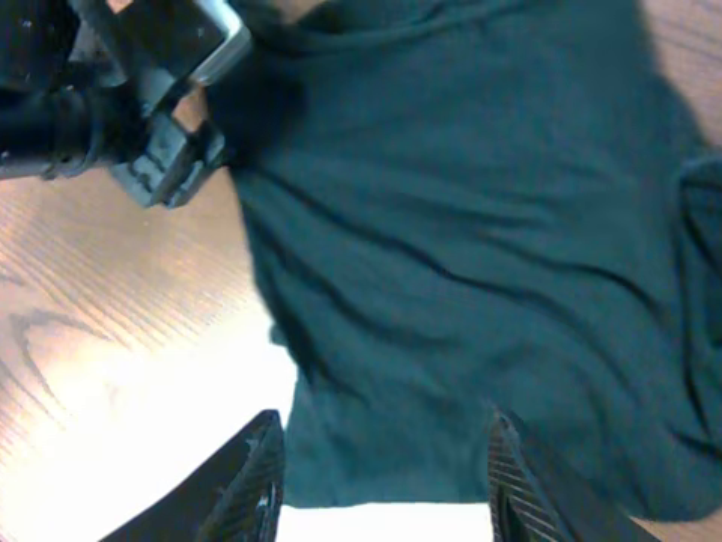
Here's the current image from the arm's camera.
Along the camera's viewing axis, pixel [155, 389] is forty centimetres out.
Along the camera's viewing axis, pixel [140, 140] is thirty centimetres out.
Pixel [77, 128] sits twenty-six centimetres from the camera.
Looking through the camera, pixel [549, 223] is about thirty-two centimetres away.
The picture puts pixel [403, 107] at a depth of thirty-six centimetres.
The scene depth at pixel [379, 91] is thirty-six centimetres.
